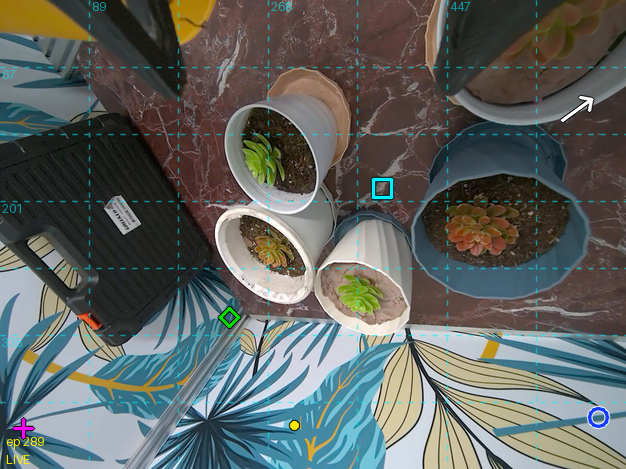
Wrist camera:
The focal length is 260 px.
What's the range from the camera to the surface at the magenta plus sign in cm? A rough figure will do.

~47 centimetres

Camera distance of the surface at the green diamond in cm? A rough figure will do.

~85 centimetres

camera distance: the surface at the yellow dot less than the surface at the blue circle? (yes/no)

no

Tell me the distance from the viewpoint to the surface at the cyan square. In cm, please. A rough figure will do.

~40 centimetres

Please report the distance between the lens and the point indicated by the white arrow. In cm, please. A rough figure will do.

~17 centimetres

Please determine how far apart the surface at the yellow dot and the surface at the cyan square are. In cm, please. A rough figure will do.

~46 centimetres

